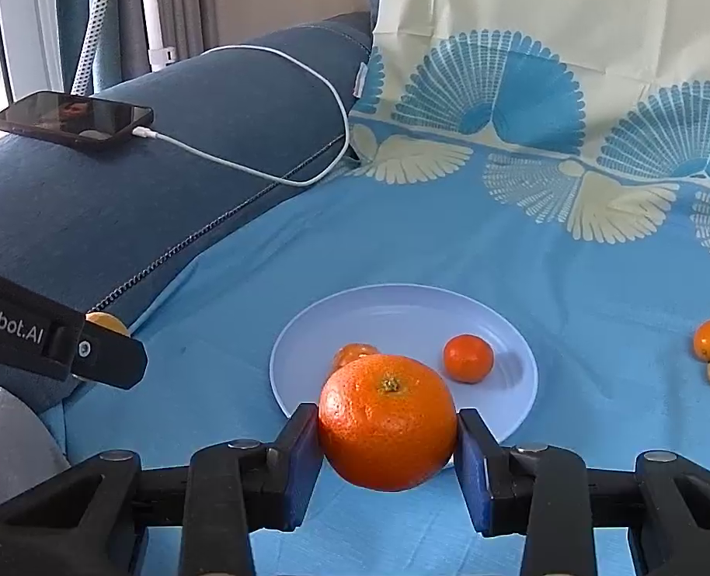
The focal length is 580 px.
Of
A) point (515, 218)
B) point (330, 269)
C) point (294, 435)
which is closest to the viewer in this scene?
point (294, 435)

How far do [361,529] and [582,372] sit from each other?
22.1 cm

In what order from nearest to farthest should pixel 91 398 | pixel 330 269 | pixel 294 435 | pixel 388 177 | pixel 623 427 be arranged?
pixel 294 435 < pixel 623 427 < pixel 91 398 < pixel 330 269 < pixel 388 177

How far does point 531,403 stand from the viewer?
383mm

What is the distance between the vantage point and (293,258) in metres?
0.577

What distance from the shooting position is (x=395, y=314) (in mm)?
489

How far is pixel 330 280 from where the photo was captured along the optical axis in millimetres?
544

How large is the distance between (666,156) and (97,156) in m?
0.634

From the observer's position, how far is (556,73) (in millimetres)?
676

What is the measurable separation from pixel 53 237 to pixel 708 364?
1.749 ft

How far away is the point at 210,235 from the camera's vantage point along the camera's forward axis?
568 millimetres

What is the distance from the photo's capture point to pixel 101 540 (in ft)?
0.218

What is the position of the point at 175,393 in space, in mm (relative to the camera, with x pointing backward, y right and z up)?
(-423, -137, -79)

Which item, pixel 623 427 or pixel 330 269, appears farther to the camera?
pixel 330 269

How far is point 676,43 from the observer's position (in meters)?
0.591

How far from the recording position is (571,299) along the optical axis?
0.514 metres

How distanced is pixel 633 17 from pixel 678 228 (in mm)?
269

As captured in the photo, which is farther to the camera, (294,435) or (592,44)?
(592,44)

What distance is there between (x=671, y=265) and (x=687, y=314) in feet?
0.278

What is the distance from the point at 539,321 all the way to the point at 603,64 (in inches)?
14.87

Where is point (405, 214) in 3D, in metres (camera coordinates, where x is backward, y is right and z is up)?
(-0.647, 0.056, 0.082)

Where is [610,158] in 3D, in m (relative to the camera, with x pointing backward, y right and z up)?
(-0.678, 0.322, 0.165)
